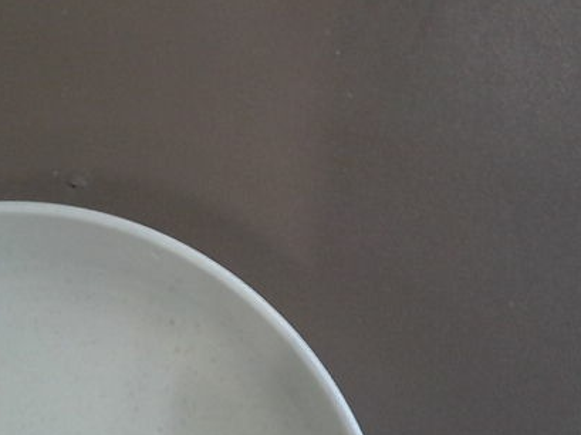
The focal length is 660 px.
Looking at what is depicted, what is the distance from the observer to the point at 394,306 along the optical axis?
6.84 inches

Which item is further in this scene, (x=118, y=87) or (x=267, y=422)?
(x=118, y=87)

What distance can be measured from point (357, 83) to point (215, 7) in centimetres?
4.8

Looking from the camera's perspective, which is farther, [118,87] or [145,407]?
[118,87]

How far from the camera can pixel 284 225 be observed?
182mm

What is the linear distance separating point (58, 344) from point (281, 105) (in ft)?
0.29

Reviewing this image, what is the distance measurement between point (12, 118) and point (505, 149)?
5.65 inches

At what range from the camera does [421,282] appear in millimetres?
174

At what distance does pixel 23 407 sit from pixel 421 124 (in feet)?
0.43

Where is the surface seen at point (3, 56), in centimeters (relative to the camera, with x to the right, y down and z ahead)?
(-8.6, -4.8, 20.6)

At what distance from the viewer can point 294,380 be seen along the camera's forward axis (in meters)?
0.17

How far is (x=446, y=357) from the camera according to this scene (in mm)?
171

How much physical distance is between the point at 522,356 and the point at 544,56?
0.275 ft

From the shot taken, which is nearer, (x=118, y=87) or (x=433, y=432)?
(x=433, y=432)

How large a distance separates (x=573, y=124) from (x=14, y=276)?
0.16 meters

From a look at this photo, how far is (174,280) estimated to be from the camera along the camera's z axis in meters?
0.17

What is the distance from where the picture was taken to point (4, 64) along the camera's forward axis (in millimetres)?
205

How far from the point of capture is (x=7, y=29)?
0.21 metres

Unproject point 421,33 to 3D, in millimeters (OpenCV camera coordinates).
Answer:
(37, -52, 186)

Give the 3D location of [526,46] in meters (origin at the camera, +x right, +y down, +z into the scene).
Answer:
(0.066, -0.048, 0.182)

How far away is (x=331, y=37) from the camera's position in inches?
7.47
